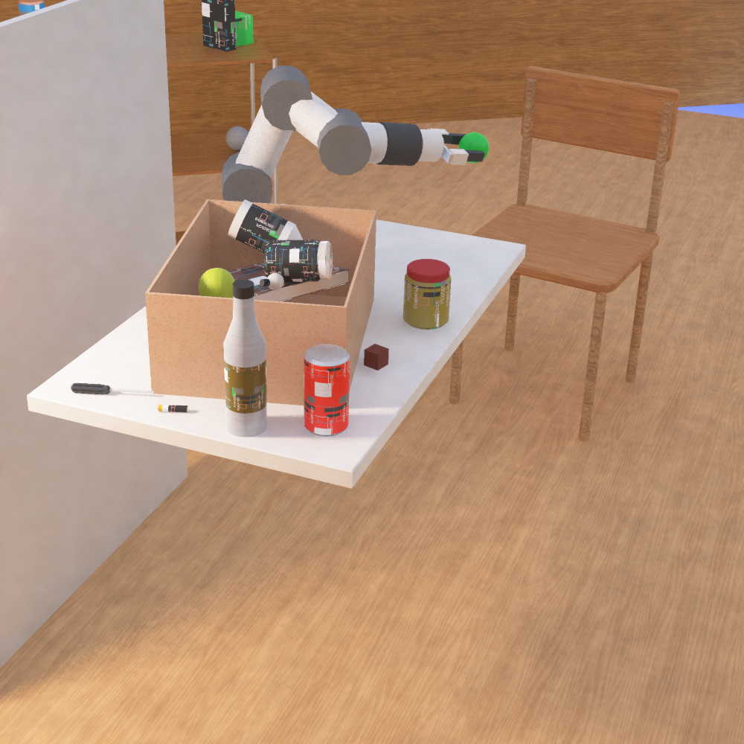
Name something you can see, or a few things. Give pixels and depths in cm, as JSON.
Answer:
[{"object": "bulb", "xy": [273, 281], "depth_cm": 199.0}, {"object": "ball", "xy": [475, 143], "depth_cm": 230.1}]

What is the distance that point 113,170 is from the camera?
8.325 ft

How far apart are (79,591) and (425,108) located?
3.581 m

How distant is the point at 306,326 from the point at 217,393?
18.6 cm

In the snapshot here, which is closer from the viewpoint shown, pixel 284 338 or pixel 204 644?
pixel 284 338

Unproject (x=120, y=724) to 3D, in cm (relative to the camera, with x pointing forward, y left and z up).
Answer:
(237.8, 47.3, -66.4)

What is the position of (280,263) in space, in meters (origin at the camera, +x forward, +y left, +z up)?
(2.006, 0.145, 0.173)

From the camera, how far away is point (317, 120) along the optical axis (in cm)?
218.7

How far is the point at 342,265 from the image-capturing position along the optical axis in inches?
88.17

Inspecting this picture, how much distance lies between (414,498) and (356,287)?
3.955ft

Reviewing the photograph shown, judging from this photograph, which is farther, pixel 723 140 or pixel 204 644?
pixel 723 140

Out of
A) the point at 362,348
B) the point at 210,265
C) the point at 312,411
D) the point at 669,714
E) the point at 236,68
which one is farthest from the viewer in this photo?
the point at 236,68

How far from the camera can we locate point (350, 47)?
5.535 meters

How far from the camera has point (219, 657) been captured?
255.0 cm

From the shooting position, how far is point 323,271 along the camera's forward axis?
2.006 metres

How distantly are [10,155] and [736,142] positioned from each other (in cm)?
417.5

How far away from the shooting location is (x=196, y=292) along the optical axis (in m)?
2.168

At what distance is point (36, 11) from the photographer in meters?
2.227
